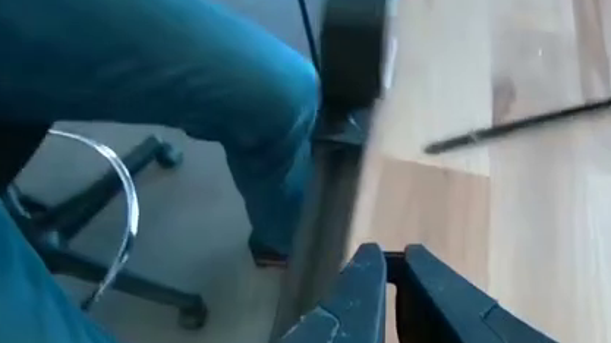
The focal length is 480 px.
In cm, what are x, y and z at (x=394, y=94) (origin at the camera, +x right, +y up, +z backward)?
(4.0, 3.4, -21.1)

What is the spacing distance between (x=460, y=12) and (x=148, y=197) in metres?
0.992

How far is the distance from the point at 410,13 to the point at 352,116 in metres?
0.075

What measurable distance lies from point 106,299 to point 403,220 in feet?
3.169

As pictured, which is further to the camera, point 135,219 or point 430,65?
point 135,219

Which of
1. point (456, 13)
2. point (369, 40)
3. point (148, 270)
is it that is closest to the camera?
point (369, 40)

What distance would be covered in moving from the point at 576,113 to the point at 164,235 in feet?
3.224

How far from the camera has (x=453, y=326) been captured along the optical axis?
0.064 metres

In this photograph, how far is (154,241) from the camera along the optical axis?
1066mm

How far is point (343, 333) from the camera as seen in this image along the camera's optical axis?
6.3cm

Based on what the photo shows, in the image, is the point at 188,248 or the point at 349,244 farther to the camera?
the point at 188,248

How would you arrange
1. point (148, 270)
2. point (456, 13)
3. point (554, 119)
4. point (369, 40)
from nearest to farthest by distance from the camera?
1. point (369, 40)
2. point (554, 119)
3. point (456, 13)
4. point (148, 270)

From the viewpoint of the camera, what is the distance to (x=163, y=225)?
3.562 ft

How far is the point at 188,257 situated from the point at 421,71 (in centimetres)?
91.4

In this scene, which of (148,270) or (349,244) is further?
(148,270)

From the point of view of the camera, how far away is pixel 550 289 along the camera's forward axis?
6.49 inches

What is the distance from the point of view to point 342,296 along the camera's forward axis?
75 mm

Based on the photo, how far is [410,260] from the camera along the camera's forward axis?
9.1 cm

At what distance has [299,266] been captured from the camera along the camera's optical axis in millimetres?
170

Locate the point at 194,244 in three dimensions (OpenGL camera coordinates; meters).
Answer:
(-0.241, -0.159, -1.061)

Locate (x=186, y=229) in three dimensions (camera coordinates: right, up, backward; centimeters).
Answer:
(-26.0, -12.9, -107.9)

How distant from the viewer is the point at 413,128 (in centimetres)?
20.2

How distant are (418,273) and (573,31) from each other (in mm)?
210
